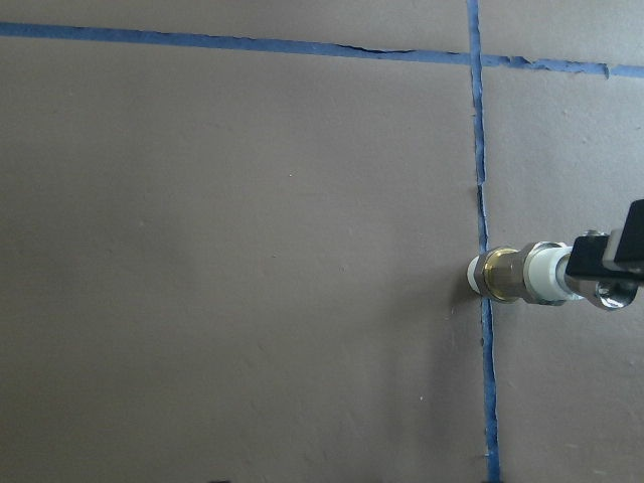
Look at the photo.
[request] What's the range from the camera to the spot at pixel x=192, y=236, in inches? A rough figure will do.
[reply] approximately 13 inches
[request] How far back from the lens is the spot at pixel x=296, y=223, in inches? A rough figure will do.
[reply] approximately 14 inches
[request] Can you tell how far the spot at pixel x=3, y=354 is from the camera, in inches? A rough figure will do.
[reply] approximately 12 inches
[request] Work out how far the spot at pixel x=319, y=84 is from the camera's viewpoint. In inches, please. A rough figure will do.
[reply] approximately 14 inches
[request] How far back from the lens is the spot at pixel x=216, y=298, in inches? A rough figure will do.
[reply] approximately 13 inches
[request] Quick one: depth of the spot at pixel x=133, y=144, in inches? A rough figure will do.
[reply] approximately 13 inches
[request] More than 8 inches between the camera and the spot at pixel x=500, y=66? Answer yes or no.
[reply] yes
